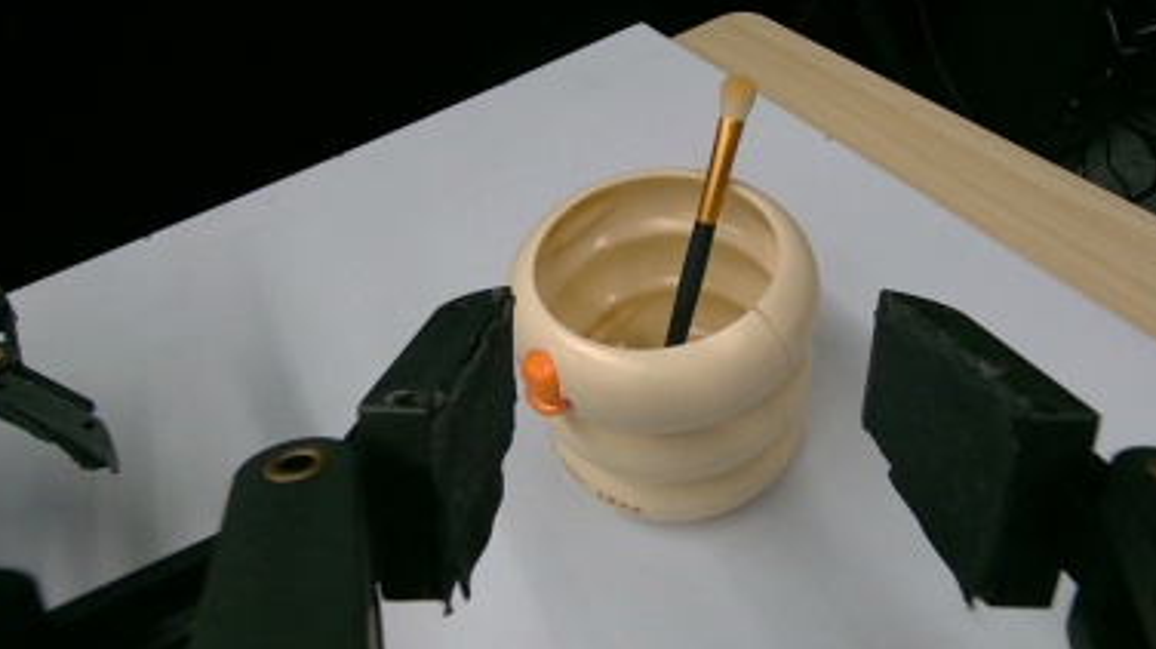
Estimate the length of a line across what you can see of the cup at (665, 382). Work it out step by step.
Real size ≈ 12.6 cm
Edges: (665, 170), (665, 521)
Apparent size = 521 - 170 = 351 px
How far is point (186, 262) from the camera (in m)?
0.40
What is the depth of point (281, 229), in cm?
40.9
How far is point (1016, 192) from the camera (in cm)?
38.0
